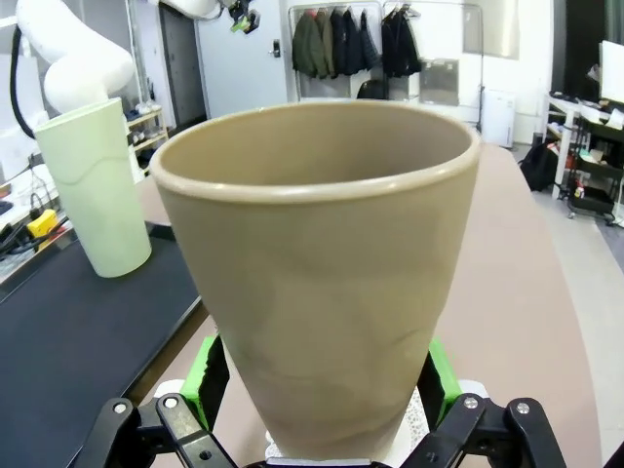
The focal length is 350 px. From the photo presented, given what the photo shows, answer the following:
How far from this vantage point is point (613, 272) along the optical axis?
1461 millimetres

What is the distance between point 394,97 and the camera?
11.529 ft

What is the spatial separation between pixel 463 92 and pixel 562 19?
1.507 m

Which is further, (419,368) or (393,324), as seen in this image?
(419,368)

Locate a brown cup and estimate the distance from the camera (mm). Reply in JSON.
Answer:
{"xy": [323, 282], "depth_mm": 63}

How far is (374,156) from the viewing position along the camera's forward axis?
0.369 ft

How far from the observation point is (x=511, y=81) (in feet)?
9.763

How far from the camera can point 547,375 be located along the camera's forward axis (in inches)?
7.14

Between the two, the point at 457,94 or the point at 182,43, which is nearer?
the point at 457,94

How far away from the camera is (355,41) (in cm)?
305.5

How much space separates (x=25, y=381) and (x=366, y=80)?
3872 millimetres

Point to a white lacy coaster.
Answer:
(418, 419)

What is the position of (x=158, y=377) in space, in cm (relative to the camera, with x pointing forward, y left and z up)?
(20.9, 10.3, -8.7)

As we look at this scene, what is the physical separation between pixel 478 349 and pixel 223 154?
0.652 feet

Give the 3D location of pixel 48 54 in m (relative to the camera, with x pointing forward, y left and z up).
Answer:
(0.481, 0.526, 0.384)

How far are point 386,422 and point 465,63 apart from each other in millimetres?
3849

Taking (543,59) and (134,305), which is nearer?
(134,305)

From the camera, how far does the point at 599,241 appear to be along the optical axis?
1.718m

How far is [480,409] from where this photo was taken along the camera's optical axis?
0.085 m
